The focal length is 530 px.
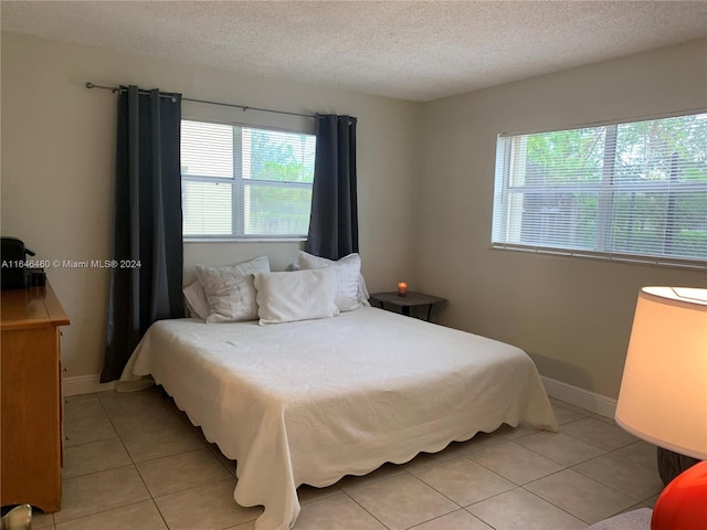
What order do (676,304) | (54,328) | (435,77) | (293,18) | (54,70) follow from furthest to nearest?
1. (435,77)
2. (54,70)
3. (293,18)
4. (54,328)
5. (676,304)

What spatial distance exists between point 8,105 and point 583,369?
407cm

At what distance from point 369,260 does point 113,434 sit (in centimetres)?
252

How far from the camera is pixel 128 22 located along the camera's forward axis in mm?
2926

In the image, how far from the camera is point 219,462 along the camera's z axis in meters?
2.73

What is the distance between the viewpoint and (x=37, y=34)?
3213 millimetres

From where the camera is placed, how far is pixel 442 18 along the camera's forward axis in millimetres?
2732

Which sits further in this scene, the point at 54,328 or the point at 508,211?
the point at 508,211

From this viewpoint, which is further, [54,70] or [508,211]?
[508,211]

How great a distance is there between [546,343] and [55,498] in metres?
3.16

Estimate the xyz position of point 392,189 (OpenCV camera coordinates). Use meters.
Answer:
(0.36, -0.69, 4.82)

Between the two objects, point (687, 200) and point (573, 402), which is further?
point (573, 402)

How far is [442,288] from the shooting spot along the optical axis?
4.73 meters

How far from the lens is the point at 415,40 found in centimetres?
309

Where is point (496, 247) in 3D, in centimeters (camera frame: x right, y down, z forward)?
(114, -14, 419)

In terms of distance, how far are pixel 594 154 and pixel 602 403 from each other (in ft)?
5.47

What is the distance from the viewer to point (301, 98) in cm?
423

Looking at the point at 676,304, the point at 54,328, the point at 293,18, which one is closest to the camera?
the point at 676,304

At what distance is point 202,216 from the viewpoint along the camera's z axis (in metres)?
3.93

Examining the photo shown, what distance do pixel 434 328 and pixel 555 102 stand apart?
1.81 m

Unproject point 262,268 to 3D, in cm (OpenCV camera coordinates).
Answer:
(-69, 3, 399)

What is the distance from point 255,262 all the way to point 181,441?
58.0 inches

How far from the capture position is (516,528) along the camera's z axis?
224cm
